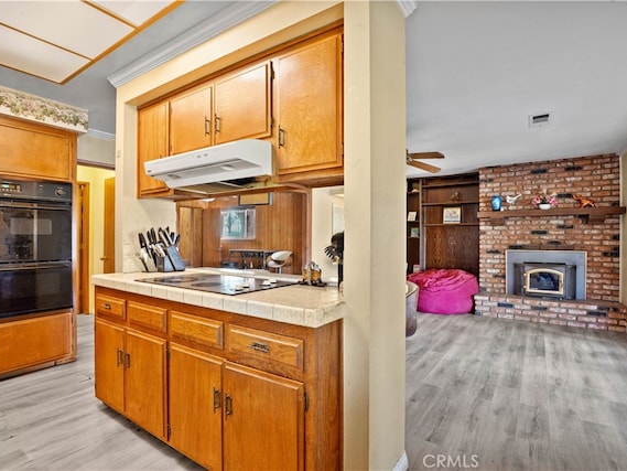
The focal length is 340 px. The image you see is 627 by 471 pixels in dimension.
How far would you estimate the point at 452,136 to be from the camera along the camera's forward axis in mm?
4051

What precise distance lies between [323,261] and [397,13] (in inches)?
66.7

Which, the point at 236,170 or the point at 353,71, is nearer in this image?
the point at 353,71

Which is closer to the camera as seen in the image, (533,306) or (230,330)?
(230,330)

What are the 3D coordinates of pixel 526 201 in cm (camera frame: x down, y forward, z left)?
(-55, 540, -346)

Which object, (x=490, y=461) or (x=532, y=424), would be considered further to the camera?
(x=532, y=424)

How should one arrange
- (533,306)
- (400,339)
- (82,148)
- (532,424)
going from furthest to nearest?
1. (533,306)
2. (82,148)
3. (532,424)
4. (400,339)

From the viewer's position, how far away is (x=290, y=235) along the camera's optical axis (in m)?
2.66

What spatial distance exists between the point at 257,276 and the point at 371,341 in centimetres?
128

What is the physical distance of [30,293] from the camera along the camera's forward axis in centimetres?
314

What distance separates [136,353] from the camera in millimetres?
2123

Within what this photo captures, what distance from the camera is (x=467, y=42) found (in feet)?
6.99

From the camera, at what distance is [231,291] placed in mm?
1765

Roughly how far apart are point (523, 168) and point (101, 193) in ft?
22.0

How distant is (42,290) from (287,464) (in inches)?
118

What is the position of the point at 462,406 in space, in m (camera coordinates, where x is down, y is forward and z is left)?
(1.26, 2.46, -1.10)

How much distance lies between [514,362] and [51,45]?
181 inches

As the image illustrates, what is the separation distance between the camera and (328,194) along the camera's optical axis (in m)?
2.26

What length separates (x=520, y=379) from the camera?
2.92 m

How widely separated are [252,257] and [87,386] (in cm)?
172

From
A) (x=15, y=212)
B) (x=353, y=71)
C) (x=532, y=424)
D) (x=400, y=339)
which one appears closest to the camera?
(x=353, y=71)

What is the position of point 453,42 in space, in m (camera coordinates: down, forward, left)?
(-1.23, 2.13, -0.89)

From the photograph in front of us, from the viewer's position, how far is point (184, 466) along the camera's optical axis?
1.86 meters
